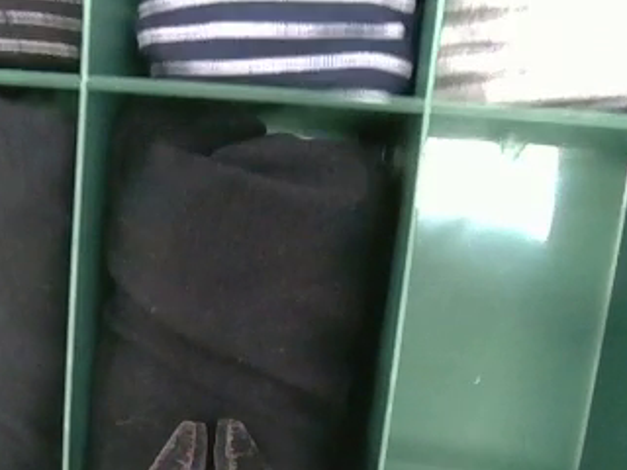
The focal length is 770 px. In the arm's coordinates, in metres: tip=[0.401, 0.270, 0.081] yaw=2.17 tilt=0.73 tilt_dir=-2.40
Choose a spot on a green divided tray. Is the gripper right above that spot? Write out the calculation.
Green divided tray: at (606, 367)
Where the gripper would land: (211, 440)
Gap right in the image ≈ 0.091 m
Gap up in the image ≈ 0.006 m
Image right, in the arm's axes = (cos(yaw), sin(yaw)) = (cos(2.17), sin(2.17)) = (-0.564, 0.826)
Image up, in the arm's axes = (-sin(yaw), cos(yaw)) = (-0.826, -0.564)
Move = gap right × image right + gap up × image up = 0.091 × (-0.564, 0.826) + 0.006 × (-0.826, -0.564) = (-0.056, 0.072) m
New position = tip + move = (0.401, 0.270) + (-0.056, 0.072) = (0.345, 0.342) m
Length of the move = √((-0.056)² + 0.072²) = 0.091 m
Lined up (within 0.02 m)? 0.091 ≥ 0.02, so no
